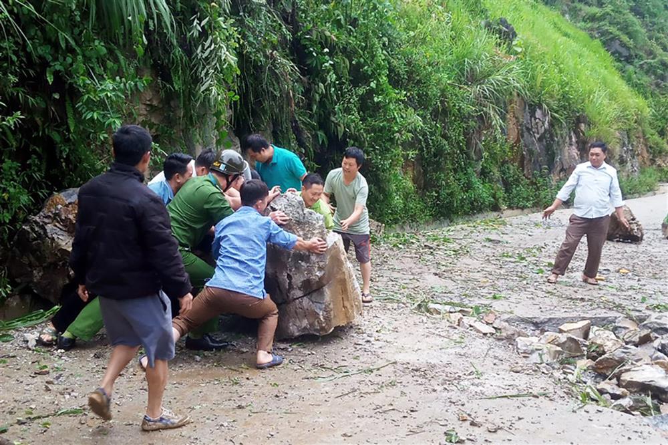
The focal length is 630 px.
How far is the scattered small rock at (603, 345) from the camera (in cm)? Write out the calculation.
Endpoints: (588, 343), (623, 343)
Real span ~ 30.7 cm
Span in pixels = 623 - 588 = 35 px
Depth = focal length * real span / span in pixels = 630 * 30.7 / 35 = 552.6 cm
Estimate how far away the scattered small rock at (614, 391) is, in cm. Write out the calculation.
Endpoints: (598, 384), (626, 396)
Real span ~ 22.1 cm
Span in pixels = sqrt((626 - 598)**2 + (396 - 384)**2) = 30 px
Depth = focal length * real span / span in pixels = 630 * 22.1 / 30 = 464.1 cm
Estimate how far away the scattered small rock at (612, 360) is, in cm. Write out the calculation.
Endpoints: (594, 371), (635, 347)
Real span ~ 37.0 cm
Span in pixels = sqrt((635 - 594)**2 + (371 - 347)**2) = 48 px
Depth = focal length * real span / span in pixels = 630 * 37.0 / 48 = 485.6 cm
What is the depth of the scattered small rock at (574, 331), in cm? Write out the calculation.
Endpoints: (558, 327), (588, 335)
Real span ~ 29.0 cm
Span in pixels = sqrt((588 - 558)**2 + (335 - 327)**2) = 31 px
Depth = focal length * real span / span in pixels = 630 * 29.0 / 31 = 589.4 cm
